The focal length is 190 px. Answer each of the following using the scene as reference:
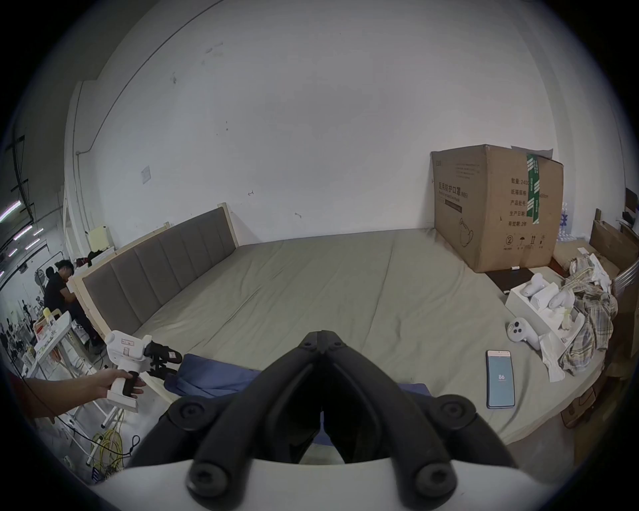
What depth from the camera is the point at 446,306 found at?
0.48 m

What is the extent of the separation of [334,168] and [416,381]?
1141 mm

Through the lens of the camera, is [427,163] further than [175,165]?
No

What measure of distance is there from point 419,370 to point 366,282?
1.285 feet

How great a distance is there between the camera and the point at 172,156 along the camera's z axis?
1250mm

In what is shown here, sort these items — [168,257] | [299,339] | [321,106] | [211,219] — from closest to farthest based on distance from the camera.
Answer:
[299,339]
[168,257]
[321,106]
[211,219]

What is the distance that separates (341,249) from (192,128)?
1.58 metres

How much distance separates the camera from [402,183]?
3.452 ft

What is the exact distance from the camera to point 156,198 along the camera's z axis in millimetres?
1483

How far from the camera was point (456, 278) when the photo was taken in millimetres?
589

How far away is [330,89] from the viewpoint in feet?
2.85

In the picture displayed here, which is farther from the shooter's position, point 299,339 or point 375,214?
point 375,214

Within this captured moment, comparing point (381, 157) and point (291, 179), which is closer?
point (381, 157)

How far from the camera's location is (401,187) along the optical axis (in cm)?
106.5

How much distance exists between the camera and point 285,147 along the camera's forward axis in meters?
1.10

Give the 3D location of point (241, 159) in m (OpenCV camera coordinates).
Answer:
(-0.561, -0.694, 1.182)

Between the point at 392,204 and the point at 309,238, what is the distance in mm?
598

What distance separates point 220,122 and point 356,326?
1591mm

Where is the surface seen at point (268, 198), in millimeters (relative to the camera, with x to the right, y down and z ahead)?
(-365, -408, 1275)

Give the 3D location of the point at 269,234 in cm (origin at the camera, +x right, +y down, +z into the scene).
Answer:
(-37.7, -16.0, 139.8)

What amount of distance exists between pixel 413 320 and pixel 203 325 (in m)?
0.72

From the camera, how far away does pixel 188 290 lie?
88.1 centimetres

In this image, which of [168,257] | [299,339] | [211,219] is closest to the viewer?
[299,339]
